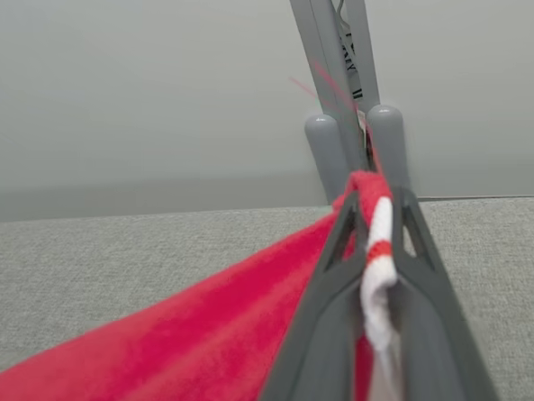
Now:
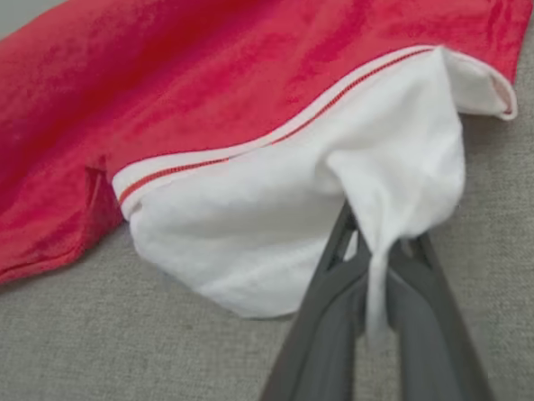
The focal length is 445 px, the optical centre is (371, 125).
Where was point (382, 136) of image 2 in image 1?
out of view
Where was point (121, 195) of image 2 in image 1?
out of view
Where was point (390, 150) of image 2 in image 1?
out of view
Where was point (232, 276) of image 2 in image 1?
out of view
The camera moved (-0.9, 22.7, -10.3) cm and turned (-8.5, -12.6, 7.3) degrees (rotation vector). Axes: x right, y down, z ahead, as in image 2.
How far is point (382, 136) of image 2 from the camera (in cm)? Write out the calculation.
Match in image 1: out of view, so can't triangulate
Depth by eye ≈ 9.7 cm
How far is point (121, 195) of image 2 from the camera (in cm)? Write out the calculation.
Match in image 1: out of view, so can't triangulate
Depth by eye ≈ 14.5 cm
